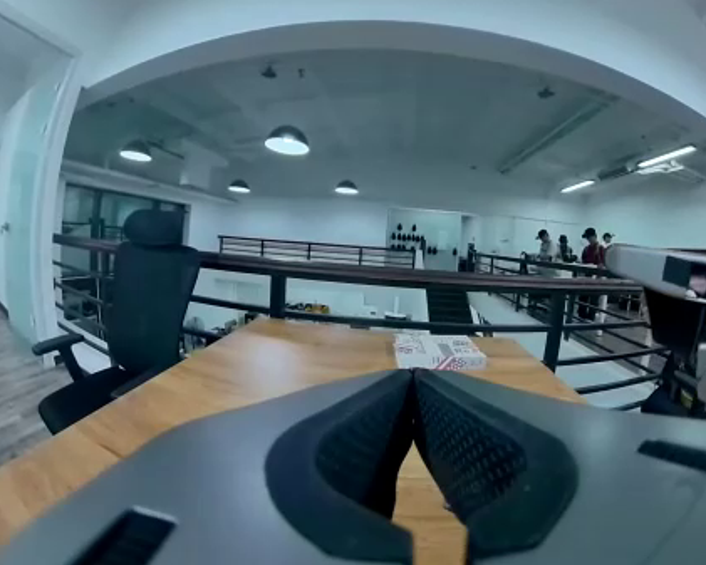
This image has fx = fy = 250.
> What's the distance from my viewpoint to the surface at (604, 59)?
66.9 centimetres
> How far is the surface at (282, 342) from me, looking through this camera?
86.8 centimetres
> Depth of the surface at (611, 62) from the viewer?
65.9 centimetres
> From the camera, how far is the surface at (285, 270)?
119.0 centimetres
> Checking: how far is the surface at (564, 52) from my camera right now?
74.7 centimetres
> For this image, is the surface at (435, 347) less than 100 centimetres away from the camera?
yes
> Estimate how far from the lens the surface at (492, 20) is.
80.3 centimetres
